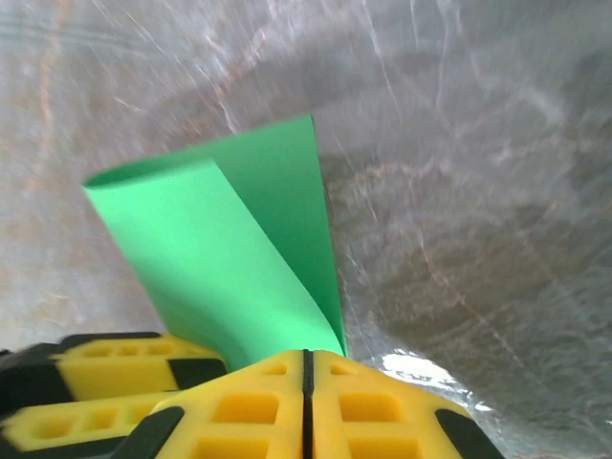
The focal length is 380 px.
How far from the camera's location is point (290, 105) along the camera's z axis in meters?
0.10

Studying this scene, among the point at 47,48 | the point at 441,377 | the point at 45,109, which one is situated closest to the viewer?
the point at 441,377

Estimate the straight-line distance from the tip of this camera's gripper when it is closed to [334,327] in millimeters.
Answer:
20

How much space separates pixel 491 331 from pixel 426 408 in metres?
0.03

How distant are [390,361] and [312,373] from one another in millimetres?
33

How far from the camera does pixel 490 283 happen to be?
3.13 inches

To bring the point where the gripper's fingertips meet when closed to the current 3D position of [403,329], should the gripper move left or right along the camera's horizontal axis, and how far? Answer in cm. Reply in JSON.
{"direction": "right", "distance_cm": 2.4}

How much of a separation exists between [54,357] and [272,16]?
0.14 metres

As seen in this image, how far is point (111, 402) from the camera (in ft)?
0.38

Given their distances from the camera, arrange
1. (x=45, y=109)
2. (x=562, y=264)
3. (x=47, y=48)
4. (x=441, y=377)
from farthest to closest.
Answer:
1. (x=45, y=109)
2. (x=47, y=48)
3. (x=441, y=377)
4. (x=562, y=264)

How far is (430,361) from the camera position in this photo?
0.305 feet

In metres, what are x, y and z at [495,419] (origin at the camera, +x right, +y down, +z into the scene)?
(0.043, 0.044, 0.085)

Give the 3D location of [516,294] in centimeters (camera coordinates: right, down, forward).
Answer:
(4.3, 1.4, 7.7)

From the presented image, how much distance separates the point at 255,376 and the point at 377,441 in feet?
0.09

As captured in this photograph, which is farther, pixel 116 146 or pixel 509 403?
pixel 116 146

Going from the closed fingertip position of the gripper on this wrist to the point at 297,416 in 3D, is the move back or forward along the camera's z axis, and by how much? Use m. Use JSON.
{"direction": "back", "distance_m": 0.032}

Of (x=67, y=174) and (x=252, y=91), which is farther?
(x=67, y=174)

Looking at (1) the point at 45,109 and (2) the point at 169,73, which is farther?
(1) the point at 45,109

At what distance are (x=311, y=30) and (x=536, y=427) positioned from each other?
10.6 centimetres

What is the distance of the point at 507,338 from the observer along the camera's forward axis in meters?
0.08

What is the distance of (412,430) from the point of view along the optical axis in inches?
2.25

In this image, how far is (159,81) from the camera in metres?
0.14

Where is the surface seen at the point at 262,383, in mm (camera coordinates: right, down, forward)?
(-9, 30, 72)

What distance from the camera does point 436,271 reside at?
8.7 cm

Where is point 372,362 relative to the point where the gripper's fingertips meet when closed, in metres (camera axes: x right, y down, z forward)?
(0.017, 0.003, 0.011)

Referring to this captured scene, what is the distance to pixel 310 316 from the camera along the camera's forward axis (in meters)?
0.12

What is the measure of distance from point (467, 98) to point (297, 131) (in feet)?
0.15
